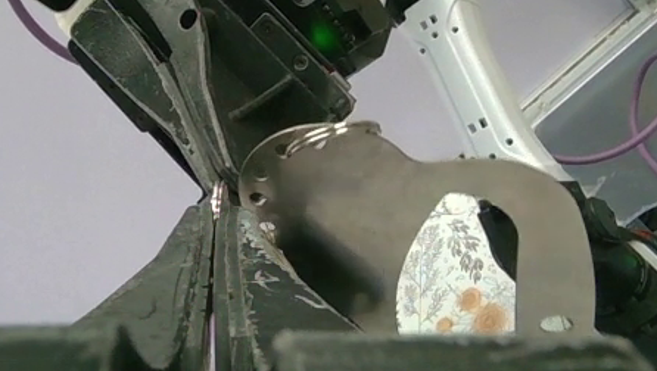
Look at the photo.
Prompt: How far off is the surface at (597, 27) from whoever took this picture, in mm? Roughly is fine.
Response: 821 mm

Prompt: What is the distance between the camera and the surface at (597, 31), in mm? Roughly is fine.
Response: 823 mm

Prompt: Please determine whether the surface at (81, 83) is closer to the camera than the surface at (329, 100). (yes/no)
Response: no

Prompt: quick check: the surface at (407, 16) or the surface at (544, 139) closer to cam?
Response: the surface at (407, 16)

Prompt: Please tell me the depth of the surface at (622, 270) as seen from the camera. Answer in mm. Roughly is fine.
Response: 571 mm

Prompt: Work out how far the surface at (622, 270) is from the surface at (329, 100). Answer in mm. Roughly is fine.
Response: 423 mm

